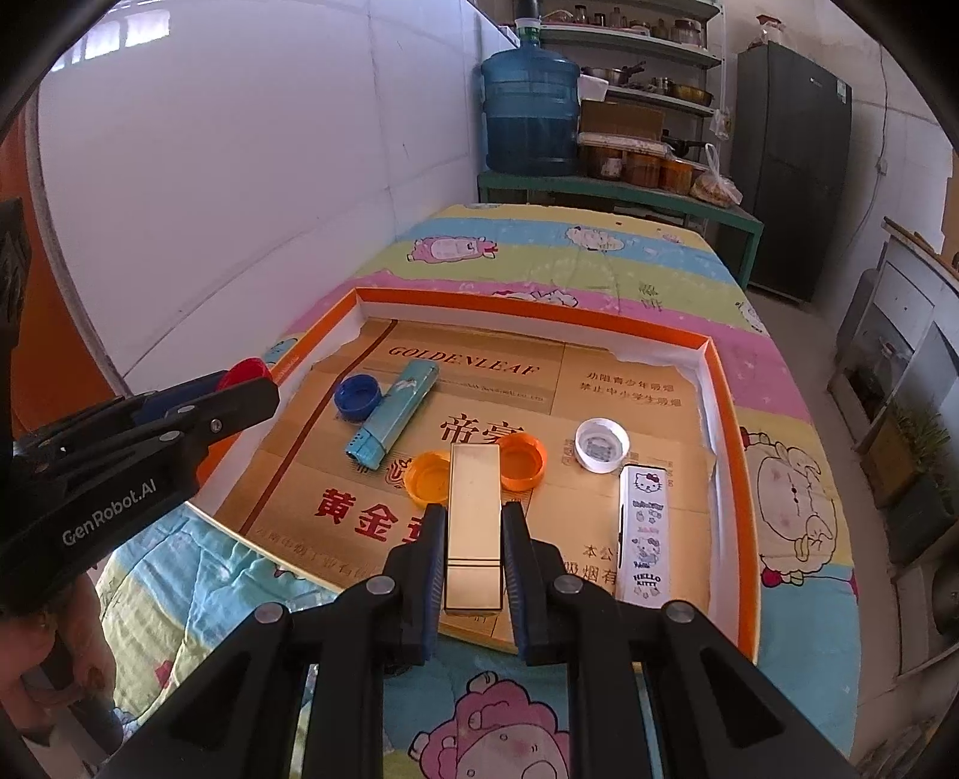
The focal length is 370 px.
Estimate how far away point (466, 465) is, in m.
0.129
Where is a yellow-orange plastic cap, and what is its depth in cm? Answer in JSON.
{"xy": [424, 476], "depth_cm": 19.6}
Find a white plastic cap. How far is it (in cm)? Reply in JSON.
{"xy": [601, 447], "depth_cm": 19.6}
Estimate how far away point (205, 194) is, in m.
0.196
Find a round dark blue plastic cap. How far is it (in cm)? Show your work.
Position in the image: (357, 395)
Edges: (340, 416), (373, 376)
Span in pixels = √((373 - 340)² + (416 - 376)²) = 52 px
Physical span ≈ 3.3 cm
Distance = focal length · physical span / span in pixels = 370 · 3.3 / 52 = 23.5 cm
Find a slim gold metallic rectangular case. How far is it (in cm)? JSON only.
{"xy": [473, 528], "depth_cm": 11.5}
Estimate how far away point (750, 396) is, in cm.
24.1
